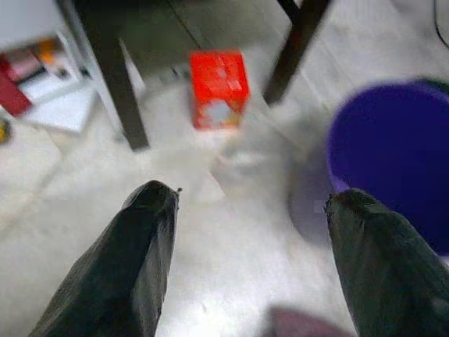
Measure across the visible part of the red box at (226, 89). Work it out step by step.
True size ≈ 11.3 cm
Endpoints: (192, 91), (248, 88)
Apparent size = √((248 - 192)² + (91 - 88)²) = 56 px
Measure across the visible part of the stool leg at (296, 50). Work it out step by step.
True size ≈ 4.0 cm
Endpoints: (285, 45), (303, 54)
Apparent size = √((303 - 285)² + (54 - 45)²) = 20 px
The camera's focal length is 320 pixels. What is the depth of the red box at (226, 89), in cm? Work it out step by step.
Depth = focal length · true size / apparent size = 320 · 11.3 / 56 = 64.6 cm
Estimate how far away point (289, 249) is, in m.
0.694
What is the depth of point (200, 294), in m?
0.642
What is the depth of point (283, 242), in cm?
69.6
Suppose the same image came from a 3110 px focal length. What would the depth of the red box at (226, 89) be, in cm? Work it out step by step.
Depth = focal length · true size / apparent size = 3110 · 11.3 / 56 = 627.6 cm
